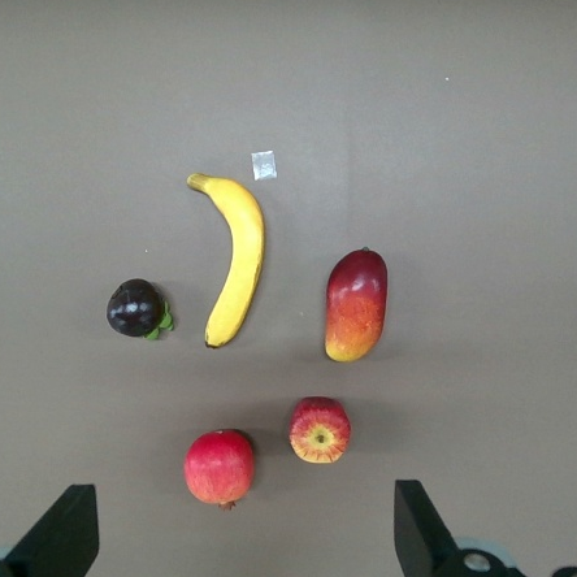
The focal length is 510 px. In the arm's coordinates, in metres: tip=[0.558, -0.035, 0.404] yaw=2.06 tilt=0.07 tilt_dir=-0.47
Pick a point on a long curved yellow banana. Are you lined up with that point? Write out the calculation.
Long curved yellow banana: pixel (231, 199)
Going straight down, the gripper lands at: (293, 311)
Error right in the image ≈ -0.062 m
Error up in the image ≈ 0.124 m
Image right, in the arm's axes = (cos(yaw), sin(yaw)) = (cos(2.06), sin(2.06)) = (-0.470, 0.883)
Image up, in the arm's axes = (-sin(yaw), cos(yaw)) = (-0.883, -0.470)
Move = error right · image right + error up · image up = -0.062 · (-0.470, 0.883) + 0.124 · (-0.883, -0.470) = (-0.080, -0.113) m
Goal = tip + move = (0.558, -0.035) + (-0.080, -0.113) = (0.478, -0.148) m
Distance to move = √((-0.080)² + (-0.113)²) = 0.138 m
Lined up (within 0.02 m)? 0.138 ≥ 0.02, so no
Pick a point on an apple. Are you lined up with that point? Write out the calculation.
Apple: pixel (321, 428)
Going straight down, the gripper lands at: (293, 311)
Error right in the image ≈ 0.030 m
Error up in the image ≈ -0.114 m
Image right, in the arm's axes = (cos(yaw), sin(yaw)) = (cos(2.06), sin(2.06)) = (-0.470, 0.883)
Image up, in the arm's axes = (-sin(yaw), cos(yaw)) = (-0.883, -0.470)
Move = error right · image right + error up · image up = 0.030 · (-0.470, 0.883) + (-0.114) · (-0.883, -0.470) = (0.087, 0.080) m
Goal = tip + move = (0.558, -0.035) + (0.087, 0.080) = (0.645, 0.045) m
Distance to move = √(0.087² + 0.080²) = 0.118 m
Lined up (within 0.02 m)? 0.118 ≥ 0.02, so no
